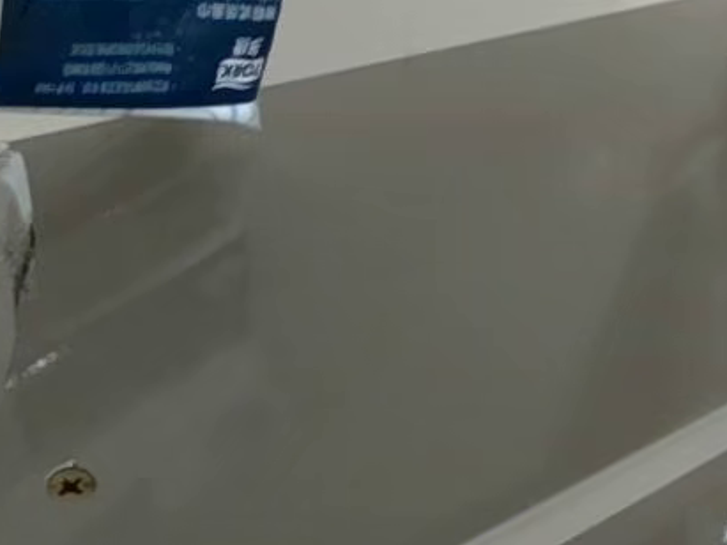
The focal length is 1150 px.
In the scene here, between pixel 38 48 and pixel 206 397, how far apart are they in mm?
73

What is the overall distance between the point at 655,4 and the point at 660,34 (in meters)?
0.023

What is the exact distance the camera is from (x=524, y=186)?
29.4 cm

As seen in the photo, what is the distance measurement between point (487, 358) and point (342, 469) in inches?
1.85

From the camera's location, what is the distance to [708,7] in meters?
0.410

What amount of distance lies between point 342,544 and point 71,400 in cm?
5.5

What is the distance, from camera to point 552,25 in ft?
1.229

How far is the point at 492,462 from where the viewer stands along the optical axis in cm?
21.7

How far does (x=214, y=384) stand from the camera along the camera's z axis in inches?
8.53

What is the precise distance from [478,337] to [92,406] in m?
0.083

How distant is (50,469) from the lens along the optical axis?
19.2 cm

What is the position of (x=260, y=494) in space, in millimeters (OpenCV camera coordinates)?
(-18, 38, 198)

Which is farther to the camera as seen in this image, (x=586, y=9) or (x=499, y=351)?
(x=586, y=9)

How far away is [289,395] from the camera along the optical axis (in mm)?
218

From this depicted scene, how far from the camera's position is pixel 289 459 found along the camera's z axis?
206 millimetres

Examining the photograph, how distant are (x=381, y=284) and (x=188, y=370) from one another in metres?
0.052

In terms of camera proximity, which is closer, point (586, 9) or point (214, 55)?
point (214, 55)

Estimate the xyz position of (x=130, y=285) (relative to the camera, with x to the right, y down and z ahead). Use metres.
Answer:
(-0.049, 0.003, 0.234)

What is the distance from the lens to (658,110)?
0.340 meters

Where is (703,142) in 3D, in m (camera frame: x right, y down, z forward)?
(0.096, -0.037, 0.330)
